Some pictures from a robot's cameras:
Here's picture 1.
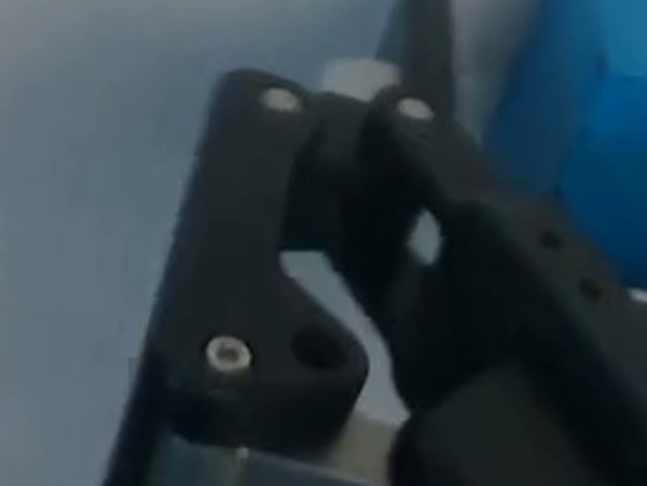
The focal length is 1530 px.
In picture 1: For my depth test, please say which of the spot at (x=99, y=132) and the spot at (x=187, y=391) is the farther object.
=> spot at (x=99, y=132)
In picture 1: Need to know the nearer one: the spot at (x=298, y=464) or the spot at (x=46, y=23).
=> spot at (x=298, y=464)
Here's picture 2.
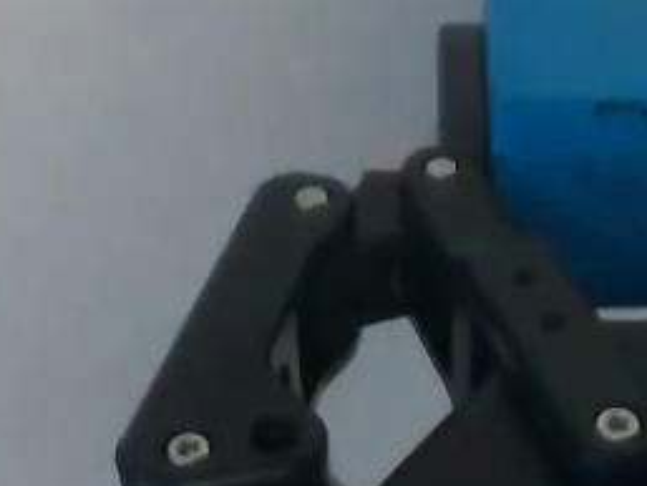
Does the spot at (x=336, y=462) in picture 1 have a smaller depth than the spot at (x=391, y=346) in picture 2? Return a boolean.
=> True
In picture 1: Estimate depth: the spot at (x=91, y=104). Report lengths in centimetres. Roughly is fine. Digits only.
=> 28
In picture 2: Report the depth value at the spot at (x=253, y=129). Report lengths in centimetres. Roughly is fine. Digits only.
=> 41
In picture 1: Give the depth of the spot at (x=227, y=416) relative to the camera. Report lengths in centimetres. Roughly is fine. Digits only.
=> 15
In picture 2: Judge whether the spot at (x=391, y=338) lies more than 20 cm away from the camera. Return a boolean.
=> True
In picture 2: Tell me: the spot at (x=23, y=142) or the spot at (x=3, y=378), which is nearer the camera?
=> spot at (x=23, y=142)
